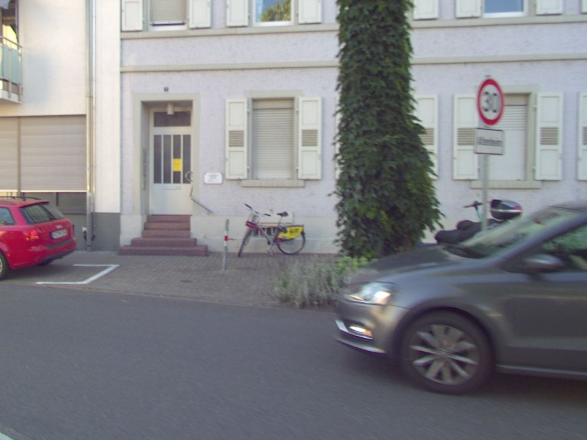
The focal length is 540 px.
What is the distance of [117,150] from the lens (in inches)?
489

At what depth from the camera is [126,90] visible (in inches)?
489

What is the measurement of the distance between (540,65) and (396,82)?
259 inches

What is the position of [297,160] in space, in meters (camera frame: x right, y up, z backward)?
(0.07, 1.34, -12.63)

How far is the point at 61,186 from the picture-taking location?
41.5 feet

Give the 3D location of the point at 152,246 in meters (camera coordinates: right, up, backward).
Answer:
(-3.30, -0.61, -12.29)

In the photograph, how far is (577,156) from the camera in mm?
12812

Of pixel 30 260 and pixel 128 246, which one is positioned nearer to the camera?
pixel 30 260

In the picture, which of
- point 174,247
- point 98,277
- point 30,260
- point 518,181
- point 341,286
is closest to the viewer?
point 341,286

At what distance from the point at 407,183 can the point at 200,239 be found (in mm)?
6327

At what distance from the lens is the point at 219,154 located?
494 inches

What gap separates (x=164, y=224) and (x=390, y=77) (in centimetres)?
735

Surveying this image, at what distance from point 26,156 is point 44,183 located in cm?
84

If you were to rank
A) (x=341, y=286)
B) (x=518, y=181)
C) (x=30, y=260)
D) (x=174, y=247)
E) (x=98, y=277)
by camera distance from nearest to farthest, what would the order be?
(x=341, y=286) → (x=30, y=260) → (x=98, y=277) → (x=174, y=247) → (x=518, y=181)

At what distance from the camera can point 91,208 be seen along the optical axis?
40.9ft

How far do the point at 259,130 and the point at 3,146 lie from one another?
653 centimetres

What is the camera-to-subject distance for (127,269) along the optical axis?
36.1 feet

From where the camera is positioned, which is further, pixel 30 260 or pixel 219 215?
pixel 219 215

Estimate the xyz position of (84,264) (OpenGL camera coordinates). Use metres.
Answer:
(-4.71, -1.01, -11.62)

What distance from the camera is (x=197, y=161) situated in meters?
12.5

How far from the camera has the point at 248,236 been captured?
12156 millimetres

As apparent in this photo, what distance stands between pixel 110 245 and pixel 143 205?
48.4 inches

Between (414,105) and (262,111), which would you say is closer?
(414,105)
